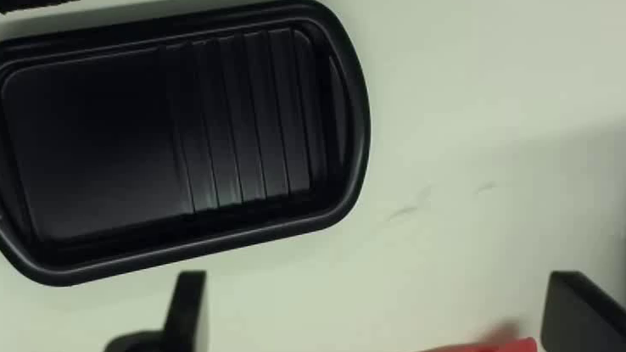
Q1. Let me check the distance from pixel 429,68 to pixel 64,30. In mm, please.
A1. 255 mm or so.

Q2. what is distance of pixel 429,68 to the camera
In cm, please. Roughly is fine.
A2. About 47 cm from the camera.

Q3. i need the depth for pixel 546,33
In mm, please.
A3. The camera is 497 mm from pixel 546,33.

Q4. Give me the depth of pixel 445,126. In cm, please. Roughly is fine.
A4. Approximately 48 cm.

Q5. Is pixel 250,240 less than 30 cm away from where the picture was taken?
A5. No.

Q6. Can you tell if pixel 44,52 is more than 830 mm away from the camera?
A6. No.

